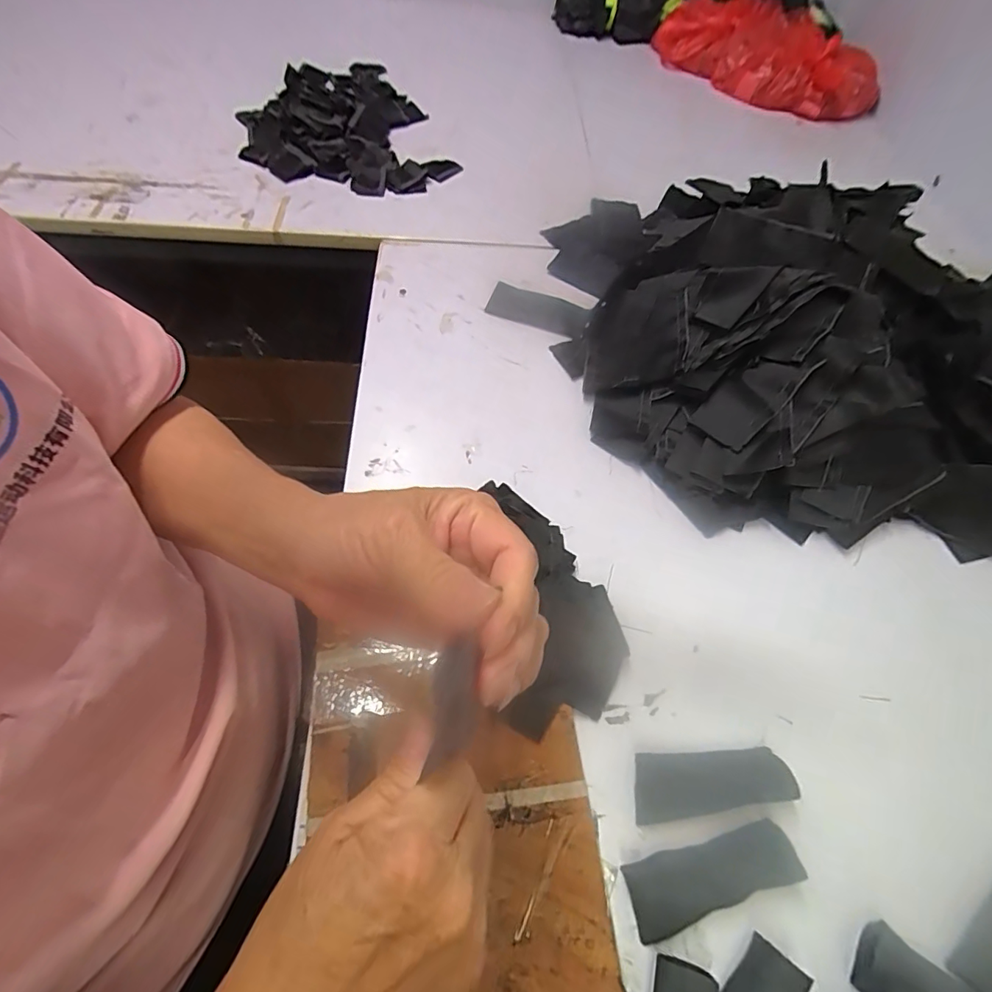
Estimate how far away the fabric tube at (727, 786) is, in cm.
33.3
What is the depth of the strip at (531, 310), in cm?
58.4
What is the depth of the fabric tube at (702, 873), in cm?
30.3
